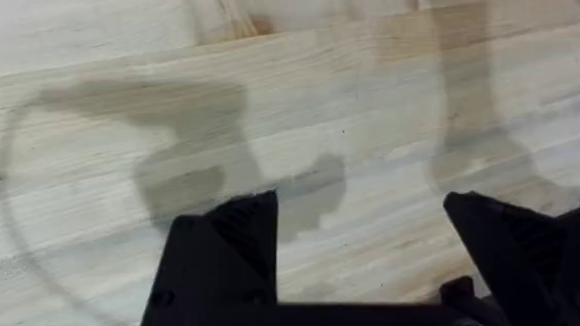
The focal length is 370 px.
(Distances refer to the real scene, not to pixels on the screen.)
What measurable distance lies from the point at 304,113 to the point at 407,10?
0.158 metres

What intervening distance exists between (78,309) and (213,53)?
253mm

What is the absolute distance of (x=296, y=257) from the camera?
0.382 meters

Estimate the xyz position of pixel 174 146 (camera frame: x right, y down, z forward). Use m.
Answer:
(-0.103, -0.014, 0.329)

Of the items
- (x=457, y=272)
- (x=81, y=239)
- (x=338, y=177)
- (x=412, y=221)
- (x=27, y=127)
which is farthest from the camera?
(x=457, y=272)

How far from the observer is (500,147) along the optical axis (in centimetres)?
46.3

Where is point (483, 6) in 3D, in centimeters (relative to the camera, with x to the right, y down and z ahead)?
(21.7, -17.6, 43.1)

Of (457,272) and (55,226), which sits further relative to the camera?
(457,272)

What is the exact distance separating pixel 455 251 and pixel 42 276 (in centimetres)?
43.6

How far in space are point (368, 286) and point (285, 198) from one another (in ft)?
0.480

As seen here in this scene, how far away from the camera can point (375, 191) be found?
407 mm

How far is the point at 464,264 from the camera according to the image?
46.4cm

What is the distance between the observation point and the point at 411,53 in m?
0.405

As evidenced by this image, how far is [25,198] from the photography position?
0.959 feet

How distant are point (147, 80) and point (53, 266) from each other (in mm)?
176

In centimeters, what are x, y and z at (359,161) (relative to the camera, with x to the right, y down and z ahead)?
(7.3, -0.1, 39.7)

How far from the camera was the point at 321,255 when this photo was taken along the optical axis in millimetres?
393

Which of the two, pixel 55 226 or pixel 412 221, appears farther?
pixel 412 221

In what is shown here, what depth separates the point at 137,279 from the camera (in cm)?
32.9

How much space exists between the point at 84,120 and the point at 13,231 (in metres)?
0.106

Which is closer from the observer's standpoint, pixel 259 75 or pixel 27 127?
pixel 27 127

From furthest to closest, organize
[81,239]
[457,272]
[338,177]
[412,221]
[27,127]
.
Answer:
[457,272] → [412,221] → [338,177] → [81,239] → [27,127]

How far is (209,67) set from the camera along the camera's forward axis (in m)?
0.333
